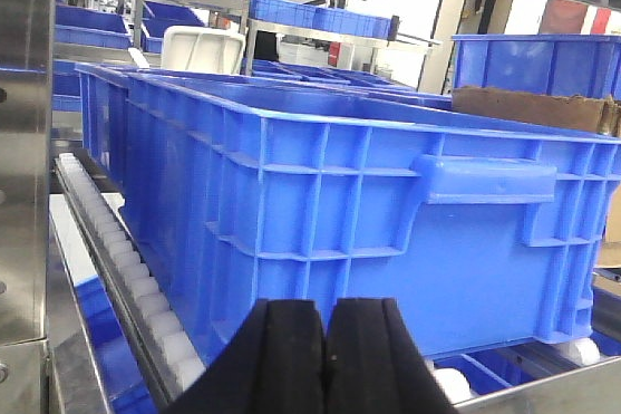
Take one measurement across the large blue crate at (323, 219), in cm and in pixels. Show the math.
Physical span ~ 46.4 cm
Edges: (124, 213), (602, 228)
Span in the image = sqrt((602 - 124)**2 + (228 - 213)**2) = 478 px
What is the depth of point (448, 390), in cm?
37.0
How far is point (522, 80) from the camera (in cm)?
123.0
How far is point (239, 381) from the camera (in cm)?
8.2
